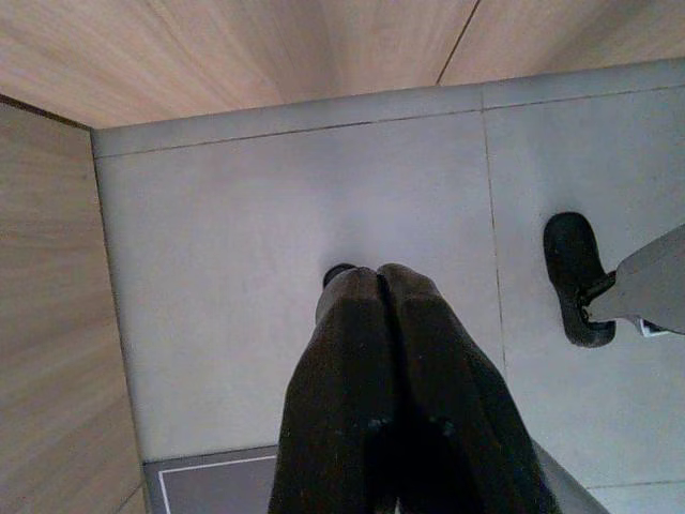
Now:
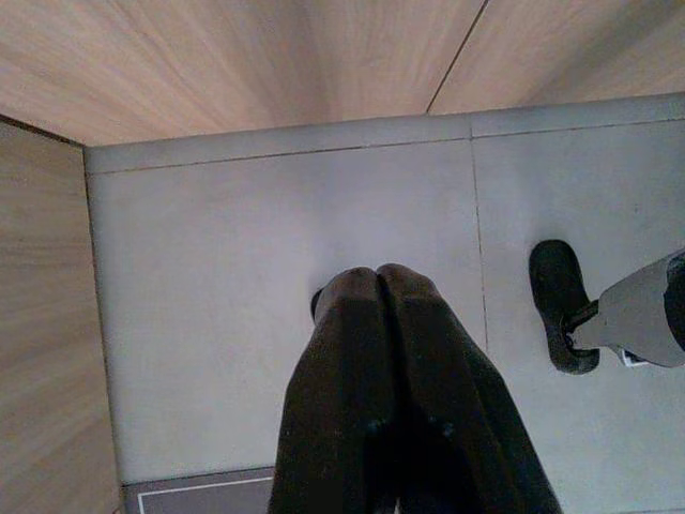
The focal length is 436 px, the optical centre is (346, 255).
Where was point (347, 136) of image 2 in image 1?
[355, 111]
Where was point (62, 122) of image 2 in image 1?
[68, 104]
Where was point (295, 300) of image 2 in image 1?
[307, 280]
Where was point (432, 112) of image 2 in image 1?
[443, 84]
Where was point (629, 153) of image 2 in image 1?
[647, 121]
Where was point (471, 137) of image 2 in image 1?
[482, 109]
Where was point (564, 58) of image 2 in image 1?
[581, 20]
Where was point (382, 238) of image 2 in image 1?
[394, 214]
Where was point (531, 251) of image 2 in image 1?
[545, 224]
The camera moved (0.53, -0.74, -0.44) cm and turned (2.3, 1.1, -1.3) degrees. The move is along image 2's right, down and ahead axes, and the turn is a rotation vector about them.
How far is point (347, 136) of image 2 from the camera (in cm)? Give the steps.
Same point in image 1: (355, 111)
Lens distortion: small
Without the rotation = (355, 111) rotated by (-2.3, -1.1, 1.3) degrees = (350, 130)
Parallax in y = 130 − 136 = -6 px, too small to triangulate
Depth by eye ≈ 64.9 cm
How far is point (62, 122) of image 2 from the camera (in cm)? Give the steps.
Same point in image 1: (68, 104)
Lens distortion: small
Without the rotation = (68, 104) rotated by (-2.3, -1.1, 1.3) degrees = (63, 115)
Parallax in y = 115 − 122 = -7 px, too small to triangulate
Depth by eye ≈ 51.0 cm
